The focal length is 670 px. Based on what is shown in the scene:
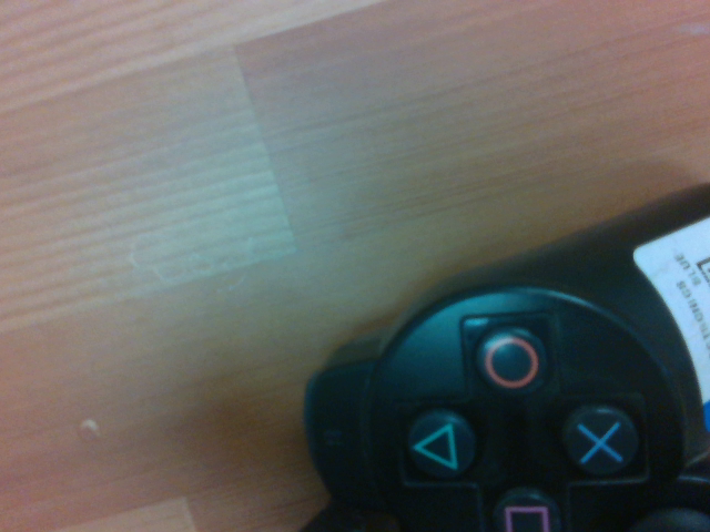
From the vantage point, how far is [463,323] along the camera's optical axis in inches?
4.04

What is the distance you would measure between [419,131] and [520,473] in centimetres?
6.8

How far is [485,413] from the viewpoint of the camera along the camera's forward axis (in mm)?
103

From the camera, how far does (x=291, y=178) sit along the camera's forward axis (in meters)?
0.137

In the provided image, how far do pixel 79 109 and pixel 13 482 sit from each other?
0.082 m

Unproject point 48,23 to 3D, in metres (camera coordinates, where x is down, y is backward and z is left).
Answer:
(-0.047, -0.135, 0.062)

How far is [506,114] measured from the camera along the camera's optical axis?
137 millimetres

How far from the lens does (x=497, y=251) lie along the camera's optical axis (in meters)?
0.140

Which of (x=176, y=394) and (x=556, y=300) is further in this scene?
(x=176, y=394)

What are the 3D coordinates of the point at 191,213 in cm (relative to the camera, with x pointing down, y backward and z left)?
(-0.9, -14.0, 3.4)

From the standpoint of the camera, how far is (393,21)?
0.437ft

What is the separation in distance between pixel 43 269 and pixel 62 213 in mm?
13

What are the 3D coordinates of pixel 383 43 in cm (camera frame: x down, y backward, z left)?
(-4.3, -13.4, -0.5)

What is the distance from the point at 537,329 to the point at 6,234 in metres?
0.106

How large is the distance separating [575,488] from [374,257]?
60 mm

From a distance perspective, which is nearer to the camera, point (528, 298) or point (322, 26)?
point (528, 298)

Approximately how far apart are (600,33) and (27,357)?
13.5 centimetres

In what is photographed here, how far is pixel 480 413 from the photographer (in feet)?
0.339

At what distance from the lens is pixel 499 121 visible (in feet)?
0.449

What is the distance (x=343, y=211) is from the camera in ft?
0.458
